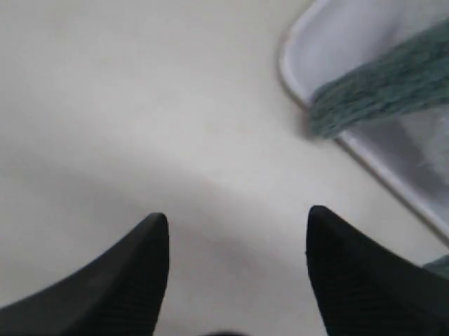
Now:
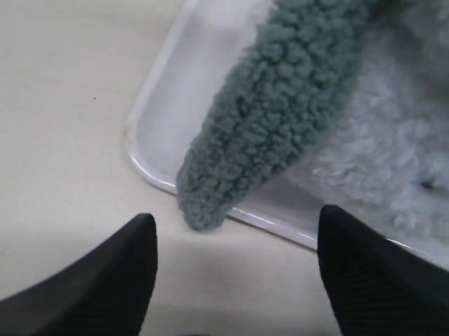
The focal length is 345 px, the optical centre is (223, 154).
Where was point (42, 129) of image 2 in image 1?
[208, 17]
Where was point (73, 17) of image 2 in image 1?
out of view
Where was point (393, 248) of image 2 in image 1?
on the gripper
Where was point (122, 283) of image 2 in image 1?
on the gripper
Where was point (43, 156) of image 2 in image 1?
[204, 40]
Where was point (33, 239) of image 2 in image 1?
[183, 101]
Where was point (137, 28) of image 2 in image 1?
out of view
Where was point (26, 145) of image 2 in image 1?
[193, 26]
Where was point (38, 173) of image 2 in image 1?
[197, 52]
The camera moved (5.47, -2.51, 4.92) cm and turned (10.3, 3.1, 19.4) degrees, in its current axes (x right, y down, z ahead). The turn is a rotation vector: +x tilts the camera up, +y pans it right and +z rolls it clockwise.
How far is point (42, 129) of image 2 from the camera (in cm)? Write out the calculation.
In image 1: (208, 17)
Lens distortion: small
Corrected for the turn = (208, 17) rotated by (-10.3, -3.1, -19.4) degrees = (158, 98)
Shift in x = 158 - 42 = 116 px
Pixels from centre = 158 - 223 = -65 px
Depth = (focal length * move right - pixels from centre * move ahead) / shift = (345 * 5.47 - (-65) * 4.92) / 116 = (1887.15 - (-319.8)) / 116 = 2206.95 / 116 = 19.0 cm
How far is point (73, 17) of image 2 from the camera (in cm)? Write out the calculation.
In image 1: out of view, so can't triangulate
Estimated depth ≈ 21.4 cm
